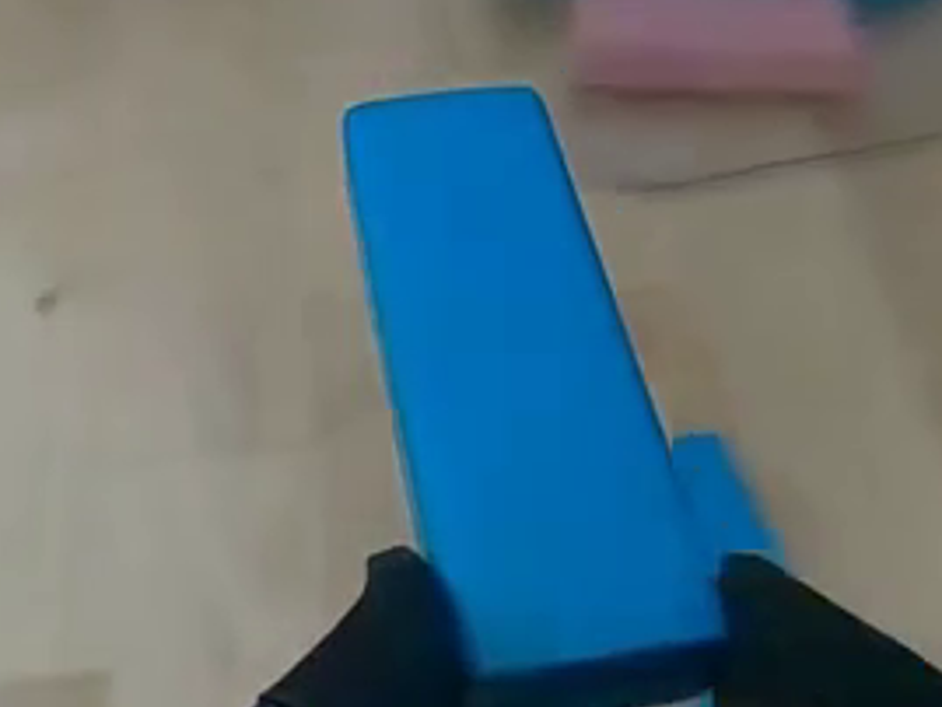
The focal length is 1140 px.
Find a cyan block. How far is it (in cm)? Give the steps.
Position in the image: (562, 544)
Edges: (398, 430), (637, 374)
Apparent size = √((637 − 398)² + (430 − 374)²) = 245 px
Physical size ≈ 2.4 cm
Distance from the camera = focal length × physical size ÷ apparent size = 1140 × 2.4 ÷ 245 = 11.2 cm
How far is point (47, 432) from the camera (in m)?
0.25
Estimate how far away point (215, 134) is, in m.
0.29
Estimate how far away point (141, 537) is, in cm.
23.6
